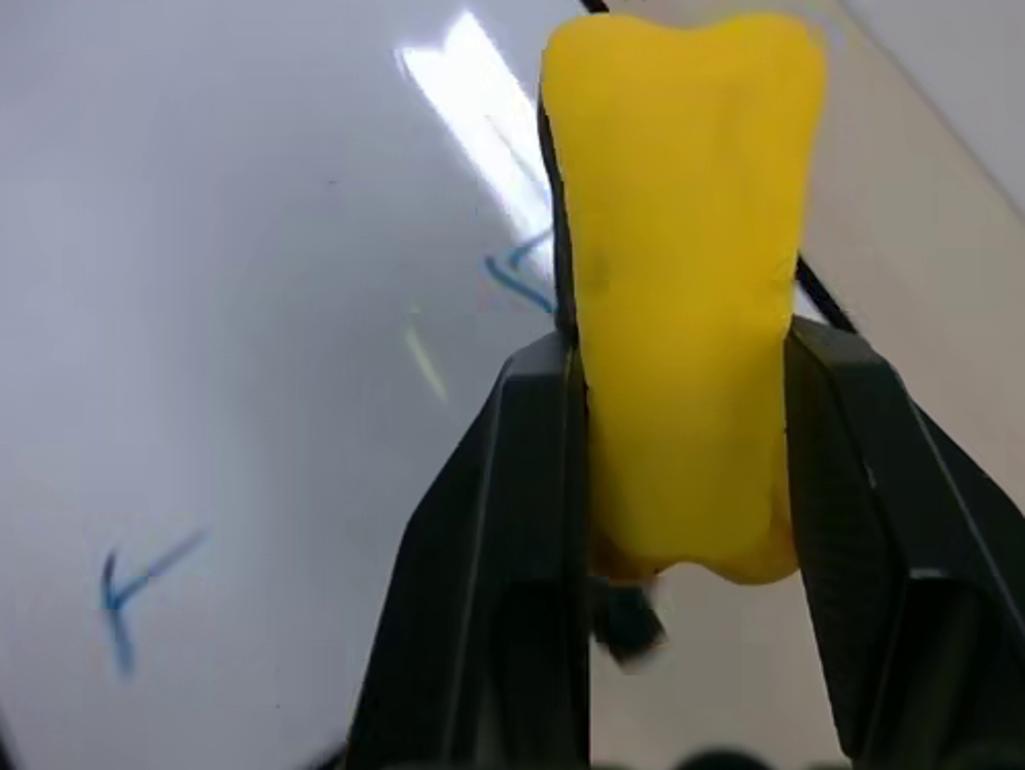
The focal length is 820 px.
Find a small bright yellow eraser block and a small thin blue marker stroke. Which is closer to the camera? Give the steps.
Small bright yellow eraser block: pixel (684, 126), depth ~ 9.4 cm
Small thin blue marker stroke: pixel (118, 598), depth ~ 17.5 cm
Compare the depths: 9.4 < 17.5
Closer: small bright yellow eraser block
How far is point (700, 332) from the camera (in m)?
0.091
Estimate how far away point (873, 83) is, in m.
0.258
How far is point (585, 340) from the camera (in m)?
0.091
